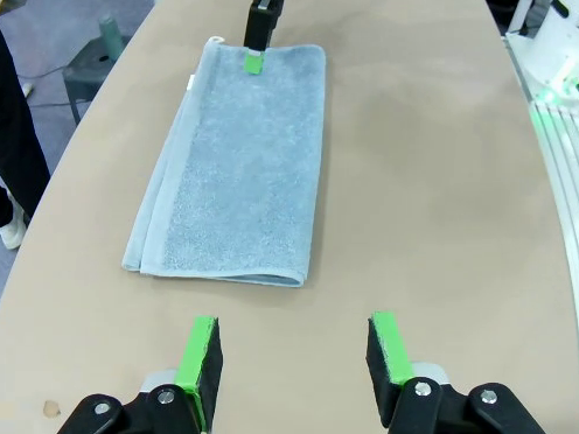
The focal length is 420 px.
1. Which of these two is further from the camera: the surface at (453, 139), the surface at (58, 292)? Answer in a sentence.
Between the surface at (453, 139) and the surface at (58, 292), the one lying at greater depth is the surface at (453, 139).
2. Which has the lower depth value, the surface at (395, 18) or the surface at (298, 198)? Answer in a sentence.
In the comparison between the surface at (395, 18) and the surface at (298, 198), the closer to the camera is the surface at (298, 198).
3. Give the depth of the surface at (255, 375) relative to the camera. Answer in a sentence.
In camera coordinates, the surface at (255, 375) has a depth of 34.1 cm.
